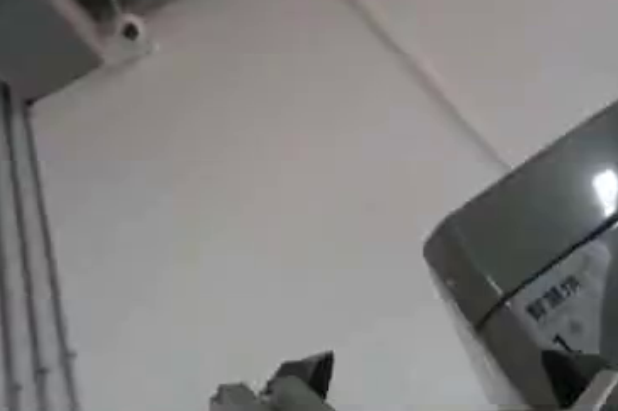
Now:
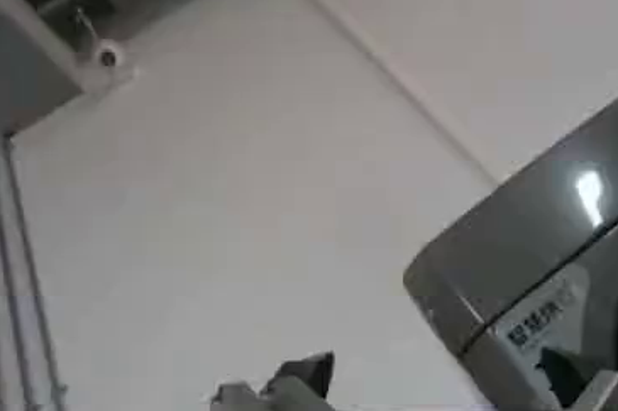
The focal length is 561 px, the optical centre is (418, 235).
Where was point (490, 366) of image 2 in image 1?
[506, 341]
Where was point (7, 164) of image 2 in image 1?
[27, 131]
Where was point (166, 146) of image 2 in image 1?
[184, 121]
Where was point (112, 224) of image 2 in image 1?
[127, 195]
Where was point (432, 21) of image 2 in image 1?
[455, 8]
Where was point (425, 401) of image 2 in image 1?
[430, 385]
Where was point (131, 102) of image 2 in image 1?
[151, 75]
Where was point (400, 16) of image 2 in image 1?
[423, 2]
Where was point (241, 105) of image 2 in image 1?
[260, 84]
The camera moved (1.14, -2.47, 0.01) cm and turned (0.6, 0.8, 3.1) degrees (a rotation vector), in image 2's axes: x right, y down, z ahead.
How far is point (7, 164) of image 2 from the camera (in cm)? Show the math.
Same point in image 1: (27, 131)
Lens distortion: small
With the camera's turn undone = (27, 131) rotated by (-0.6, -0.8, -3.1) degrees = (11, 158)
Disparity in y = 158 − 164 = -6 px, too small to triangulate
Depth by eye ≈ 228.0 cm
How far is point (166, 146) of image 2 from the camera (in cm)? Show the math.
Same point in image 1: (184, 121)
Lens distortion: small
With the camera's turn undone = (184, 121) rotated by (-0.6, -0.8, -3.1) degrees = (170, 140)
Disparity in y = 140 − 146 = -6 px, too small to triangulate
Depth by eye ≈ 210.5 cm
